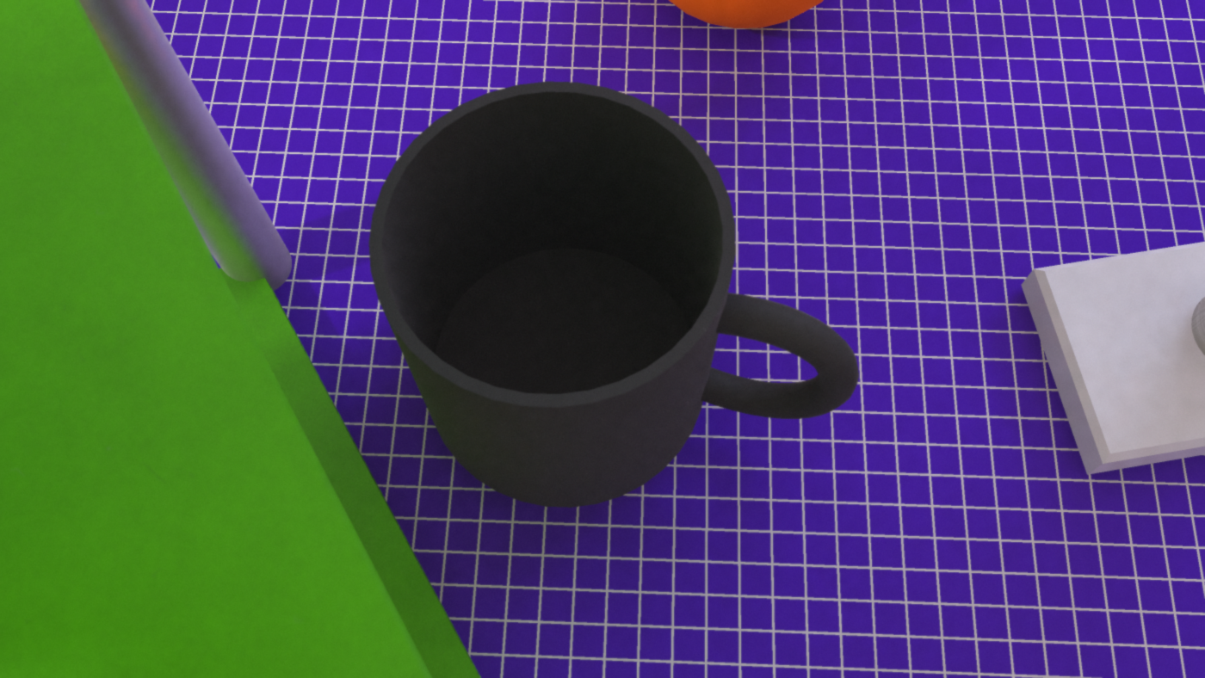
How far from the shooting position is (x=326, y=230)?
14.08 inches

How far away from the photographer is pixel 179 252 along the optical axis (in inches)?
6.84

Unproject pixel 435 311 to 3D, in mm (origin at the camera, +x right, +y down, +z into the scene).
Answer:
(-48, -8, 328)

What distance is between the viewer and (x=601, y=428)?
0.855 ft

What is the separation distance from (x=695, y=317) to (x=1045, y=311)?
0.104m

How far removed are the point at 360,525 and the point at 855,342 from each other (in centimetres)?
15.5

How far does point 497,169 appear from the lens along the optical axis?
300 millimetres

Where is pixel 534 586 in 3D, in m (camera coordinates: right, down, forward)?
(-0.019, 0.069, 0.314)

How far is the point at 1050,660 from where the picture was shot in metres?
0.305

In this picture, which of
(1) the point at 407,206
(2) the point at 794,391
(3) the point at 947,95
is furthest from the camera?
(3) the point at 947,95

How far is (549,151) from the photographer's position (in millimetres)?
298

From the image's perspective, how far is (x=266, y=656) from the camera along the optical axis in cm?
15.0

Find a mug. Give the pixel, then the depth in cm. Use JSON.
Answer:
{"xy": [576, 292], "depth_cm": 34.4}

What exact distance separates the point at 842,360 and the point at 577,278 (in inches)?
4.11

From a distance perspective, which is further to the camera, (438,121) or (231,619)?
(438,121)

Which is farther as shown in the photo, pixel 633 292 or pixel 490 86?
pixel 490 86

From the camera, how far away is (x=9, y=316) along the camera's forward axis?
0.170m

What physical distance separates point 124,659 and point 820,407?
0.613ft
